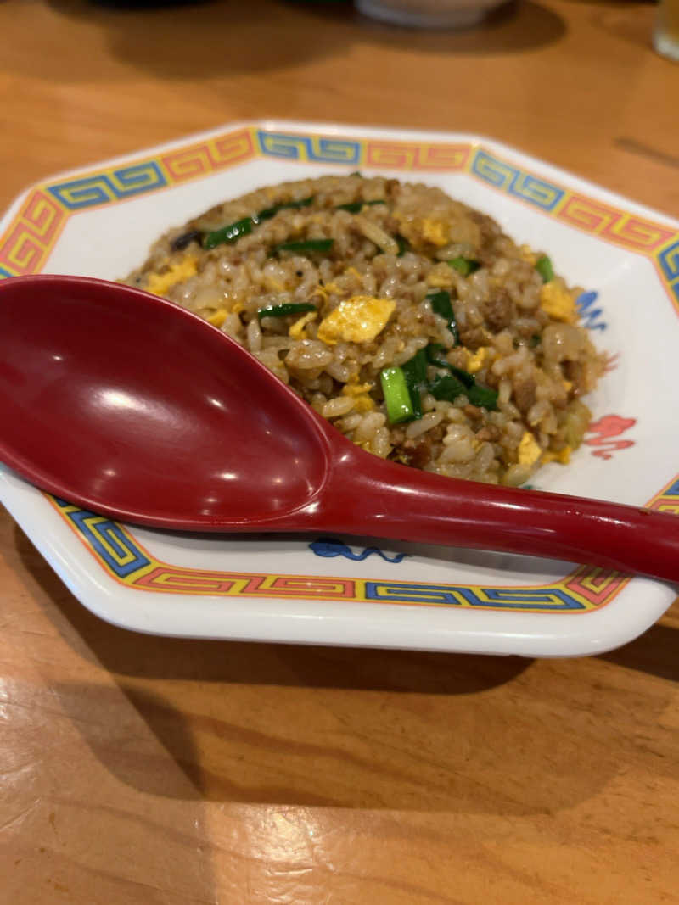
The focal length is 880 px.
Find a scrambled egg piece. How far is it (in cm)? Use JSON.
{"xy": [356, 320], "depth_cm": 22.7}
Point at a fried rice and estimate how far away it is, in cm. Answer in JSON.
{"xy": [395, 319], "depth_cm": 23.2}
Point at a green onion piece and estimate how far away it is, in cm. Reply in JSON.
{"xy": [416, 379], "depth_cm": 22.9}
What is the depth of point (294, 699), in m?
0.197
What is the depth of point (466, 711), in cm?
19.6
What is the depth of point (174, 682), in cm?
19.8
